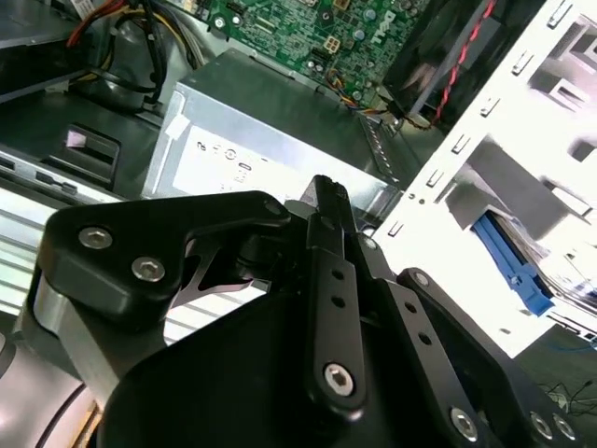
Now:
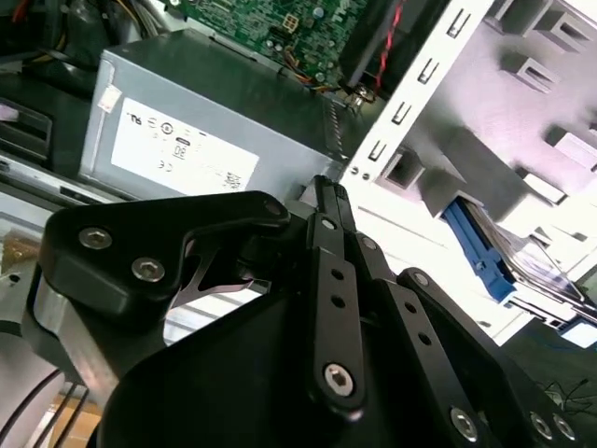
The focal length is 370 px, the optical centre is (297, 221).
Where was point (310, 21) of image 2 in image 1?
[350, 42]
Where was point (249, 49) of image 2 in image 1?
[288, 68]
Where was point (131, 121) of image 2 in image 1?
[197, 148]
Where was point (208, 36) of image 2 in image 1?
[248, 56]
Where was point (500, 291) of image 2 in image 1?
[538, 306]
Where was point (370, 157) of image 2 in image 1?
[428, 184]
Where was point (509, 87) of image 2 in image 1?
[539, 105]
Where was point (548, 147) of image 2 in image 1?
[576, 162]
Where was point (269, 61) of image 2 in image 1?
[307, 79]
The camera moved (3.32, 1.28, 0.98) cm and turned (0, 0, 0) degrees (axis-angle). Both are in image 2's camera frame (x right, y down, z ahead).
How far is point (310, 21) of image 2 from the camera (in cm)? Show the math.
Match in image 1: (350, 42)
Lens distortion: small
Without the rotation = (350, 42) rotated by (0, 0, 0) degrees = (350, 42)
Shift in x = 350 - 310 = 40 px
Pixels from centre = 350 - 297 = 53 px
Depth = (focal length × move right - pixels from centre × move ahead) / shift = (370 × 3.32 - 53 × 0.98) / 40 = (1228.4 - 51.94) / 40 = 1176.46 / 40 = 29.4 cm
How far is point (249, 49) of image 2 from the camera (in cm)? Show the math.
Match in image 1: (288, 68)
Lens distortion: small
Without the rotation = (288, 68) rotated by (0, 0, 0) degrees = (288, 68)
Shift in x = 288 - 249 = 39 px
Pixels from centre = 288 - 297 = -9 px
Depth = (focal length × move right - pixels from centre × move ahead) / shift = (370 × 3.32 - (-9) × 0.98) / 39 = (1228.4 - (-8.82)) / 39 = 1237.22 / 39 = 31.7 cm
